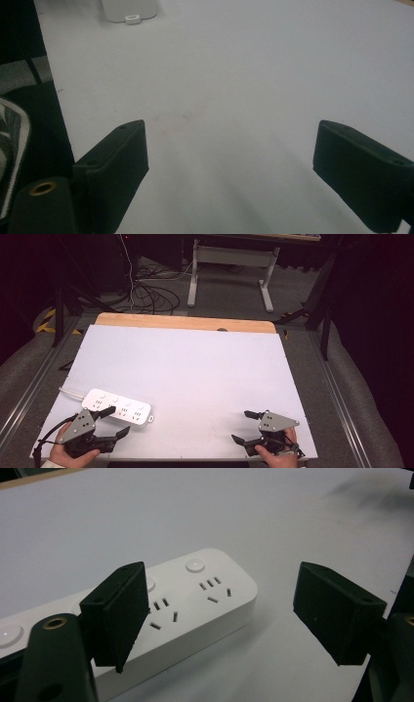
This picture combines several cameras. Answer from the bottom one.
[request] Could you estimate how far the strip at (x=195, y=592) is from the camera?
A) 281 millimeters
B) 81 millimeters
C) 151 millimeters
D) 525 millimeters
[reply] C
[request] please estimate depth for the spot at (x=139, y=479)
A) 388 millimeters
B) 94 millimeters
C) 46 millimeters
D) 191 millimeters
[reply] A
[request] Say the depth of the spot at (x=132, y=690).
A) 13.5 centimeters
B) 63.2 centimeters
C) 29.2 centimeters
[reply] A
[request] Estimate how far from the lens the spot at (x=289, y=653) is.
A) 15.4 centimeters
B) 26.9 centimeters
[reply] A
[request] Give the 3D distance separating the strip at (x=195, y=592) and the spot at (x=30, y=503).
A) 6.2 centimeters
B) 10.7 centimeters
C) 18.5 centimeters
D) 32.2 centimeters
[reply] D
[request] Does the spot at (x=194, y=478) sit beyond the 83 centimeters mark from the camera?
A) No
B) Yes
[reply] A
